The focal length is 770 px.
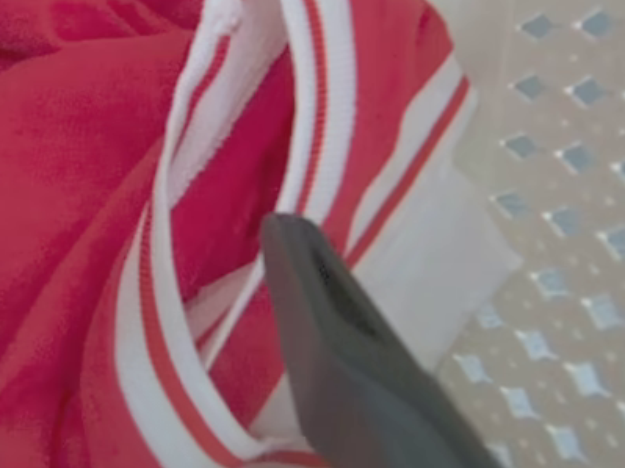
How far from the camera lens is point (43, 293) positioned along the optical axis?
0.461ft

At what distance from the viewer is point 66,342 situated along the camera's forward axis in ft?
0.454

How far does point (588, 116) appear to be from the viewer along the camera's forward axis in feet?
0.524

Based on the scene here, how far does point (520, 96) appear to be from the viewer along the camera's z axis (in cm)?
17.9

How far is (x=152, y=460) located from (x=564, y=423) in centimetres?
8.1

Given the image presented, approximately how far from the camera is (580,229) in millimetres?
160

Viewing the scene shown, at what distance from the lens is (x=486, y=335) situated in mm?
185

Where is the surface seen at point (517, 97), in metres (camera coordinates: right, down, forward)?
(0.044, -0.030, 0.180)

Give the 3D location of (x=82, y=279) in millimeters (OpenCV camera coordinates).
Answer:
(-44, 9, 141)

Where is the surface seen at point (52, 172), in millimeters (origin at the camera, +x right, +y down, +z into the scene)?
(-54, -12, 152)

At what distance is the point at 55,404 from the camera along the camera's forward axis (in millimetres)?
138

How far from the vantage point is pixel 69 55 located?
0.161 meters

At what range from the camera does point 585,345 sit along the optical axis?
0.158 metres
